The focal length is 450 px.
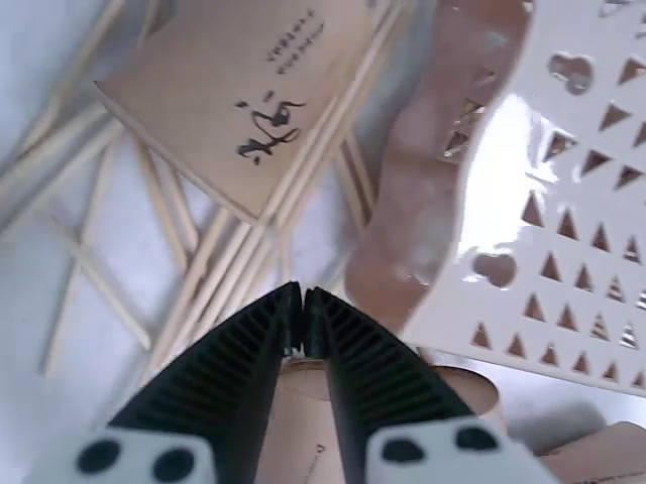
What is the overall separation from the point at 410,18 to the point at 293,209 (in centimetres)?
10.6

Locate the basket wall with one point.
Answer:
(550,191)

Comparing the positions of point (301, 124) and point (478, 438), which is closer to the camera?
point (478, 438)

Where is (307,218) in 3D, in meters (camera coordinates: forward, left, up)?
(0.227, 0.013, 0.012)

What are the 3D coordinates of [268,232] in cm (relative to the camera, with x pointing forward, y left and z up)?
(22.4, 3.2, 0.5)

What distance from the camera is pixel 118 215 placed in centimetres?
21.4

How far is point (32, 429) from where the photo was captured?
9.03 inches

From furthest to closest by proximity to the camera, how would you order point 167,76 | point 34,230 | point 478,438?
point 34,230 > point 167,76 > point 478,438

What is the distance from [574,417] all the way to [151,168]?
275 millimetres

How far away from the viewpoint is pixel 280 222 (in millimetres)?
225

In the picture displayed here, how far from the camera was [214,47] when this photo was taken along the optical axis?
0.482 feet

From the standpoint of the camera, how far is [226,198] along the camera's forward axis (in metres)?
0.16

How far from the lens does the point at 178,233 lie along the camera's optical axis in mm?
217

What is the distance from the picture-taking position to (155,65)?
0.476 feet

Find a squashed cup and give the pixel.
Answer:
(423, 202)

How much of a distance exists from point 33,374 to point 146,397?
0.18 metres

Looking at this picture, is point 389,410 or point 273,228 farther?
point 273,228

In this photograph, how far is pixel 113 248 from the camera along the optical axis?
0.22m

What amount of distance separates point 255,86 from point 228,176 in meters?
0.03
